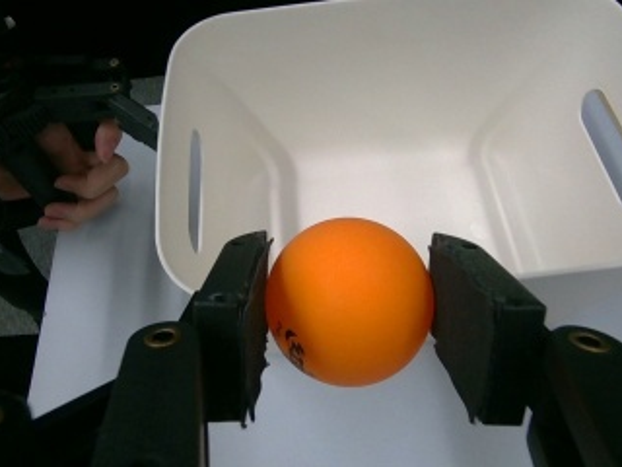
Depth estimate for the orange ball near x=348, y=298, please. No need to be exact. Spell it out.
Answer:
Eight centimetres
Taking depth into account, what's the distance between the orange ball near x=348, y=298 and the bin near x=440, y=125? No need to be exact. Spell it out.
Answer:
Thirty-two centimetres
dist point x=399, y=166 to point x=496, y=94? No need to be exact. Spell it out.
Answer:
Nine centimetres
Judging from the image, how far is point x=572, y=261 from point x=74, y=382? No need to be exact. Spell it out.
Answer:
Thirty-seven centimetres
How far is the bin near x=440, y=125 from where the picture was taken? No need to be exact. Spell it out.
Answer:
Thirty-six centimetres
